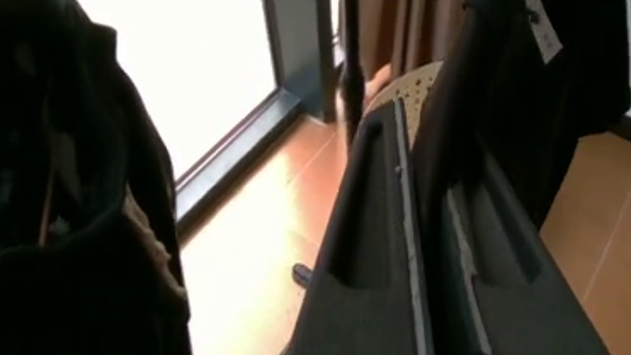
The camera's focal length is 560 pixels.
Could you estimate how far pixel (136, 214) is from the camera? Tell me briefly. -> 0.44 m, roughly.
Say whether pixel (300, 106) is located less than 4 m from the camera that shot this. -> Yes
Tell me the distance from the camera to pixel (448, 5). Tell me briefly. -> Somewhere near 1.47 m.
